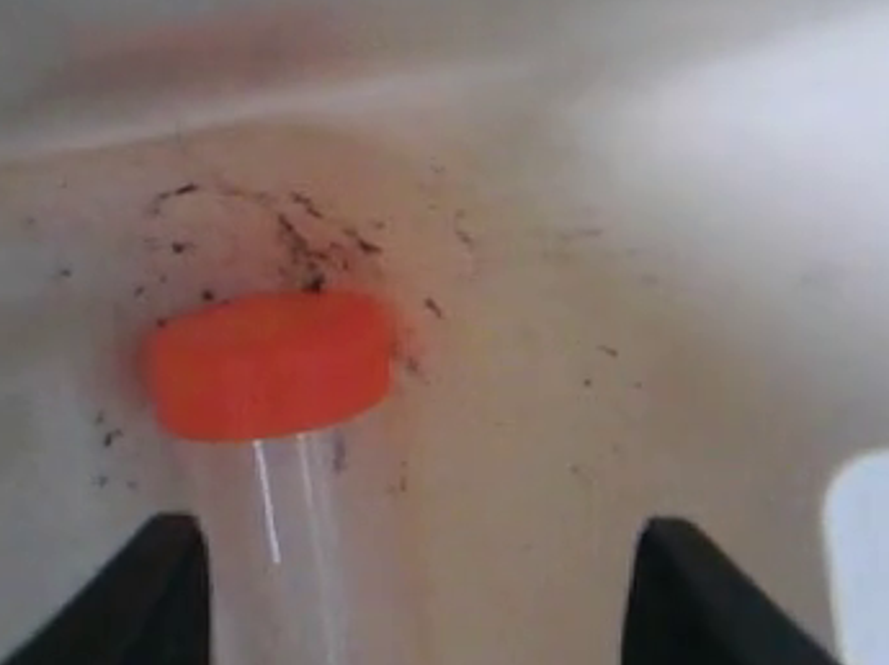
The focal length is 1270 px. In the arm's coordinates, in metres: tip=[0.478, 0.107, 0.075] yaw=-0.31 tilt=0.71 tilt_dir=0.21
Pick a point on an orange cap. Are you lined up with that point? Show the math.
Orange cap: pixel (266, 364)
Going straight down, the gripper lands at: (103, 476)
Offset right in the image ~ 0.014 m
Offset up in the image ~ 0.017 m
Image right, in the arm's axes = (cos(yaw), sin(yaw)) = (cos(-0.31), sin(-0.31)) = (0.952, -0.305)
Image up, in the arm's axes = (-sin(yaw), cos(yaw)) = (0.305, 0.952)
Move = offset right * image right + offset up * image up = 0.014 * (0.952, -0.305) + 0.017 * (0.305, 0.952) = (0.019, 0.012) m
Target = tip + move = (0.478, 0.107) + (0.019, 0.012) = (0.497, 0.119) m
Length of the move = sqrt(0.019**2 + 0.012**2) = 0.022 m
Lined up (within 0.02 m)? 0.022 >= 0.02, so no
